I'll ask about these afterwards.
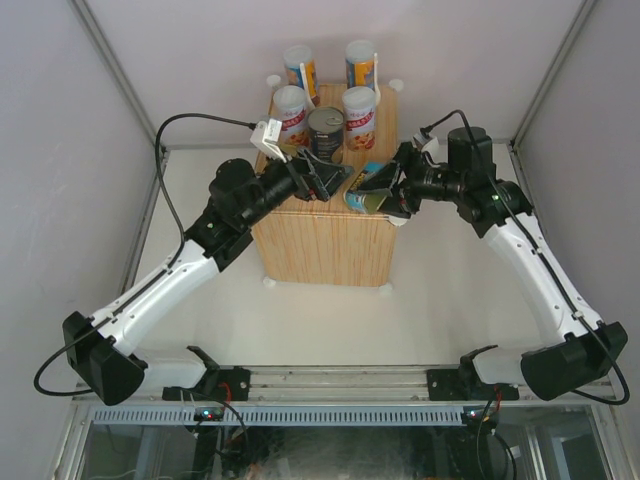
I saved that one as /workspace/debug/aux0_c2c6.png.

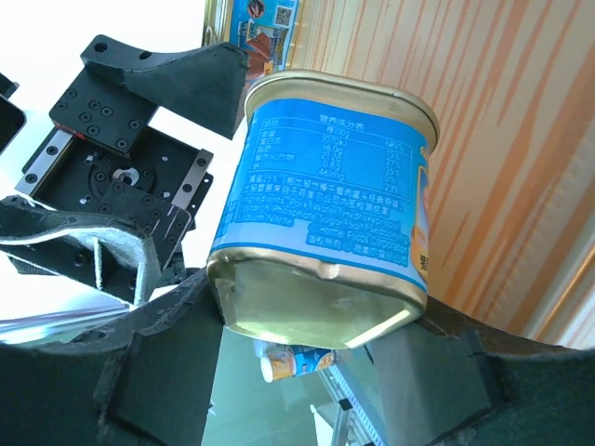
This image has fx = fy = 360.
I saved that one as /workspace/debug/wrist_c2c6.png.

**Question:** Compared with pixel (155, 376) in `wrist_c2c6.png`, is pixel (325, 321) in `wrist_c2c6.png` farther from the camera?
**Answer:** yep

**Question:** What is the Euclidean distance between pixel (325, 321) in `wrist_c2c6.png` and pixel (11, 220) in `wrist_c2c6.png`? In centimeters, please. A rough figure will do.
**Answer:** 16 centimetres or so.

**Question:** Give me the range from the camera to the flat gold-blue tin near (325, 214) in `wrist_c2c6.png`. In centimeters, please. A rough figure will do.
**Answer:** 9 centimetres or so.

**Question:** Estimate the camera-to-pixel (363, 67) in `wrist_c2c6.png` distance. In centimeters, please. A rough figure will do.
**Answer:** 17 centimetres or so.

